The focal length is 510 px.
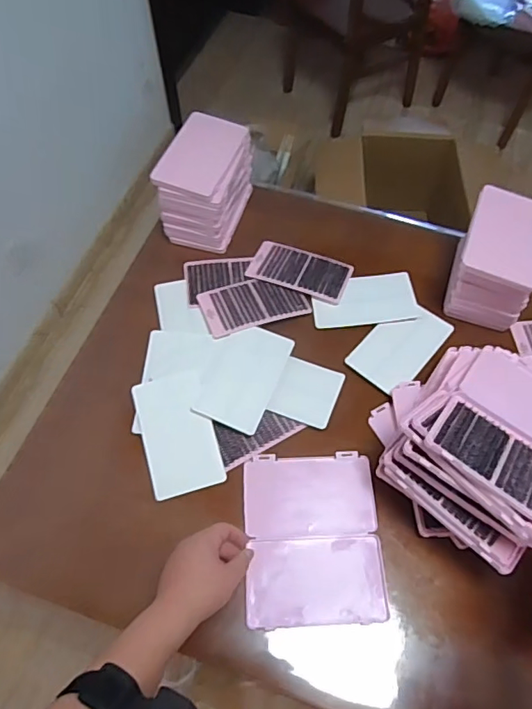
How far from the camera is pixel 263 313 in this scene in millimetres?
852

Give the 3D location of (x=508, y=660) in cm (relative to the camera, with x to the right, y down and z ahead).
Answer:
(31.3, 39.5, 64.3)

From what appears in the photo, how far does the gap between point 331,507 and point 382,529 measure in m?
0.074

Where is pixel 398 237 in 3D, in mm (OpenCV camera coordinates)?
(259, -228, 989)

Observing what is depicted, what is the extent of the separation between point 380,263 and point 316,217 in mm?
158

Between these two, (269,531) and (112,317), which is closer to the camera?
(269,531)

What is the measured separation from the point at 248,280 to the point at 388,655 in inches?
33.18

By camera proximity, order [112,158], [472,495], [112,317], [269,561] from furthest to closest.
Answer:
[112,158], [112,317], [269,561], [472,495]

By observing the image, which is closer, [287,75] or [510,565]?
[510,565]

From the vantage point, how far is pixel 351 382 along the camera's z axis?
79.9 centimetres

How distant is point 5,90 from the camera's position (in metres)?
1.592

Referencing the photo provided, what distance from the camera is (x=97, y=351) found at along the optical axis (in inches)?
31.88

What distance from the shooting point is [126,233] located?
6.997ft

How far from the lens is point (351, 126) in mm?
2553

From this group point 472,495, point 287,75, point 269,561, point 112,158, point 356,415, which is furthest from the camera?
point 287,75

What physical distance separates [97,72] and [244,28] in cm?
101.3

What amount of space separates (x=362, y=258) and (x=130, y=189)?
4.634ft

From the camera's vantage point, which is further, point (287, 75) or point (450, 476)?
point (287, 75)

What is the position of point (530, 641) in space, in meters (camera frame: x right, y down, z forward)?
(0.335, 0.364, 0.632)

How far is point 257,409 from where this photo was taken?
2.515 ft

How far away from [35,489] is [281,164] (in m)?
1.593

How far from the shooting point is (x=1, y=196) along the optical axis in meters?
1.627

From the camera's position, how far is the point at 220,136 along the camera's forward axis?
0.892 metres
